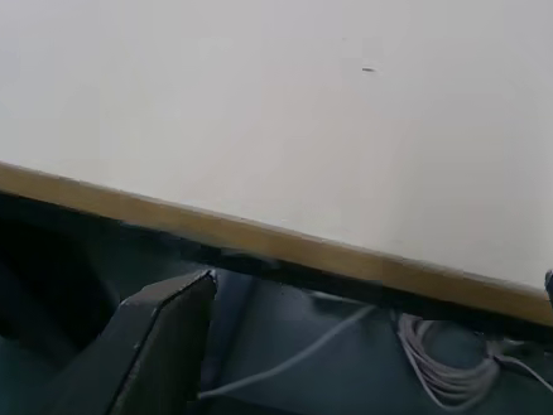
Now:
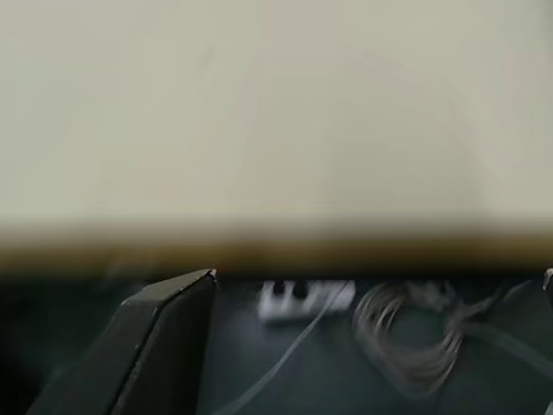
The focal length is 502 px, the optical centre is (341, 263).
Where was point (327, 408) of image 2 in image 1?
[352, 399]
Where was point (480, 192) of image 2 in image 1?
out of view
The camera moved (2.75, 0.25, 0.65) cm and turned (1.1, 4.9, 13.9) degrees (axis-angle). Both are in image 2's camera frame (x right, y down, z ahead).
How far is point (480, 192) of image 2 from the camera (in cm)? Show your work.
Same point in image 1: out of view, so can't triangulate
Depth by eye ~ 16.0 cm
